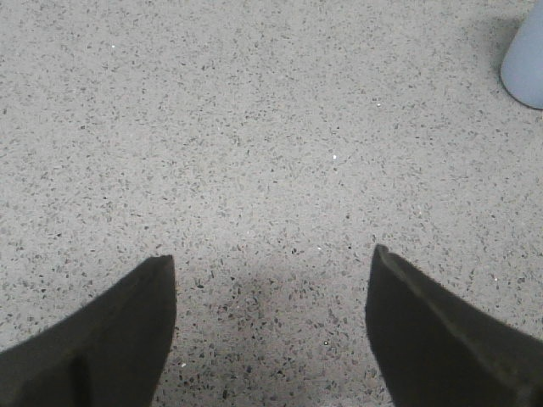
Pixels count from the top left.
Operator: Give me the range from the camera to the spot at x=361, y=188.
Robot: Estimated at 264 mm.
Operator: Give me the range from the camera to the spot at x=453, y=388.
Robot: Estimated at 75 mm.
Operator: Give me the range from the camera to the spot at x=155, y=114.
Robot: Estimated at 271 mm.
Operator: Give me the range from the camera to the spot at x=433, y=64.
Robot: Estimated at 316 mm.
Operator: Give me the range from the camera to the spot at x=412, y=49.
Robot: Estimated at 320 mm.
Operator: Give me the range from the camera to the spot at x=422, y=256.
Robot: Estimated at 249 mm.
